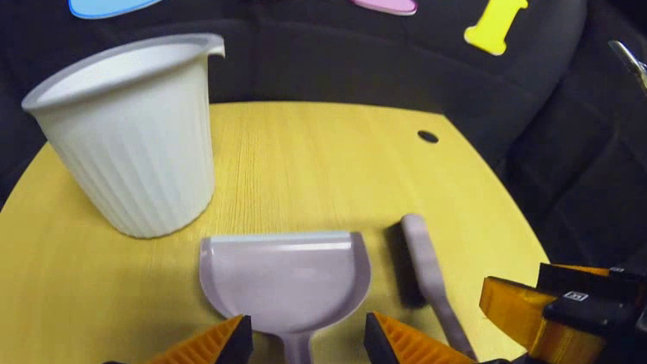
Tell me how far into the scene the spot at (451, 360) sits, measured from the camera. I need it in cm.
8.1 cm, roughly.
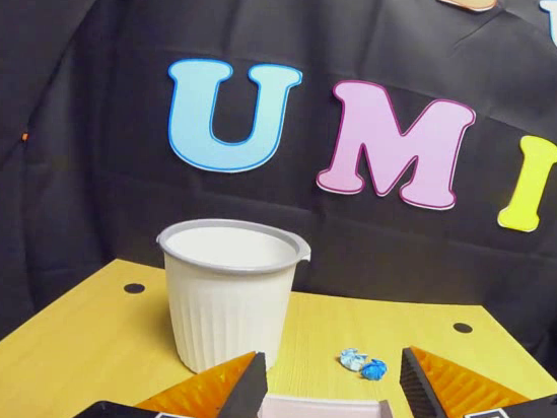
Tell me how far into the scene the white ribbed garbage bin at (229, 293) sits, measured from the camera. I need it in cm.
41.4 cm, roughly.
